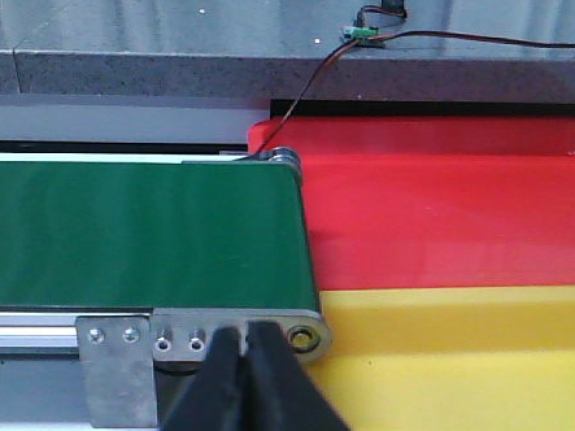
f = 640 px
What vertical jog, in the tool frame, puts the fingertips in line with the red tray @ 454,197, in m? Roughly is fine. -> 0.11 meters down
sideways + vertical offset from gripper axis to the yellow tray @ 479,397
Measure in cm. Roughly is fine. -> 12 centimeters right; 14 centimeters down
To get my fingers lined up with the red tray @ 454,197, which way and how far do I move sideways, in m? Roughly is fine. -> 0.17 meters right
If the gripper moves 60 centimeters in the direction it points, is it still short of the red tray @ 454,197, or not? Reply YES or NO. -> NO
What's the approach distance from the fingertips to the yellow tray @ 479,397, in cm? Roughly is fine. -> 18 centimeters
